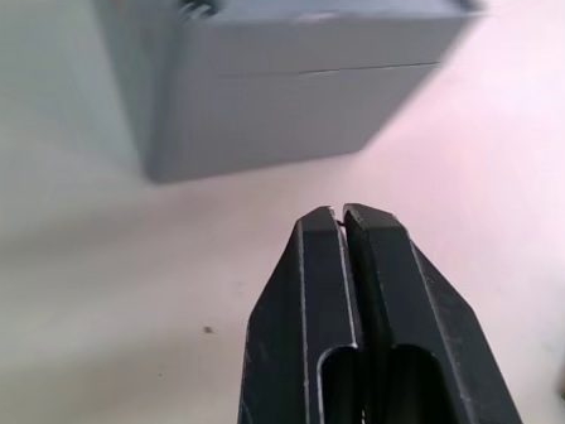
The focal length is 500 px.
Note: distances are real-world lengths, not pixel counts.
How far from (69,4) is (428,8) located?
102 millimetres

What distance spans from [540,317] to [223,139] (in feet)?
0.356

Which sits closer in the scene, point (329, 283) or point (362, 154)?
point (329, 283)

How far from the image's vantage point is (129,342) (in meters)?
0.110

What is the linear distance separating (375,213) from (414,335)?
0.120ft

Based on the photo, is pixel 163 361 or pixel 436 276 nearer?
pixel 436 276

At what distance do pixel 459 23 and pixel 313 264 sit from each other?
0.069 meters

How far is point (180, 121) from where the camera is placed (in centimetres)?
10.8

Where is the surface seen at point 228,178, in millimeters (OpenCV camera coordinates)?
(-15, -9, 137)

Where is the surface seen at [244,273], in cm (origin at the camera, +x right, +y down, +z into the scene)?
(-1.0, 1.6, 12.6)

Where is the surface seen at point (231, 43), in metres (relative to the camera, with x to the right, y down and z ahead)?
(-0.009, -0.031, 0.091)

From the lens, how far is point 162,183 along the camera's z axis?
0.427ft

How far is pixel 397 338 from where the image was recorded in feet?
0.207

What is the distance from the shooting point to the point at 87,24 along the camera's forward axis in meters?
0.142

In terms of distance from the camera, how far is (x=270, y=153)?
134 mm

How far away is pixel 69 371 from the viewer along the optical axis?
0.339ft

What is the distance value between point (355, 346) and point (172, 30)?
0.063 meters

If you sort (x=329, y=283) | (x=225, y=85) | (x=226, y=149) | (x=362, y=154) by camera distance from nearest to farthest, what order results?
(x=329, y=283), (x=225, y=85), (x=226, y=149), (x=362, y=154)

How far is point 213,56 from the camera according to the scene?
0.302 ft

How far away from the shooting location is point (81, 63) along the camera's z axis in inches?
5.37

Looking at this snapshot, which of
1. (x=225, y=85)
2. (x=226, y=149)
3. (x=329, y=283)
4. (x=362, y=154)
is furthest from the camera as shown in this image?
(x=362, y=154)
